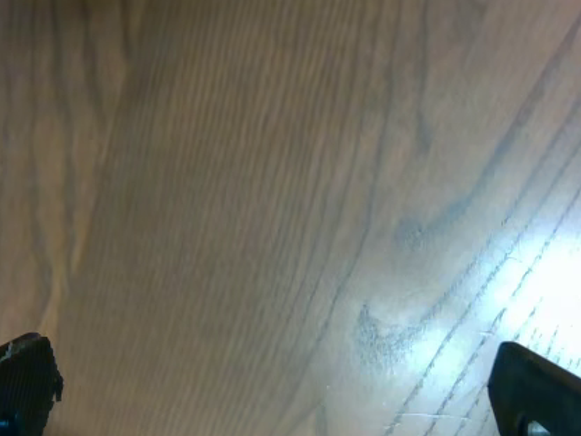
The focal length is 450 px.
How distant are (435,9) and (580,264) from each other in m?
0.168

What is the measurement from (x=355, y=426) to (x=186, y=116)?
0.226 metres

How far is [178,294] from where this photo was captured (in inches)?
11.32

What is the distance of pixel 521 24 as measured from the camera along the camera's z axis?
0.243 m

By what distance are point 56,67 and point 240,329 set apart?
19.5cm

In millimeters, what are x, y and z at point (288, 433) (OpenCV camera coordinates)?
(-2, 145, 306)

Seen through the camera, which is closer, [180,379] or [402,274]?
[402,274]

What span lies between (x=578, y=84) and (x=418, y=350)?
17.6 centimetres

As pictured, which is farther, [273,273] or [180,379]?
[180,379]

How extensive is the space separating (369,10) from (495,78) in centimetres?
7.8

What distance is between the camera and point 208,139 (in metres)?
0.264

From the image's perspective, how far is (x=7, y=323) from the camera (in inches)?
11.81

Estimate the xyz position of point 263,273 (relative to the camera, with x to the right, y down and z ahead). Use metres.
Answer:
(-0.017, 0.034, 0.281)

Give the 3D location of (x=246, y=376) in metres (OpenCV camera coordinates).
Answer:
(-0.029, 0.104, 0.298)

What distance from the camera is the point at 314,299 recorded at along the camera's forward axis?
283mm

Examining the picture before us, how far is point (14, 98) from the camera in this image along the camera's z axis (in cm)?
26.5

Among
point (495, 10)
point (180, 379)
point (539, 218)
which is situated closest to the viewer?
point (495, 10)

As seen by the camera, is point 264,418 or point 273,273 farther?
point 264,418

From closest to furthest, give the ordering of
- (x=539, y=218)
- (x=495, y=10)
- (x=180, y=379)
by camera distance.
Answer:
(x=495, y=10) → (x=539, y=218) → (x=180, y=379)

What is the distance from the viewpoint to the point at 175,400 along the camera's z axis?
0.305 m

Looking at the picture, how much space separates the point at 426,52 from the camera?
24.8 cm

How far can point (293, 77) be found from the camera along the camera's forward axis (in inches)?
10.01

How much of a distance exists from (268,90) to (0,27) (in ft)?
0.540
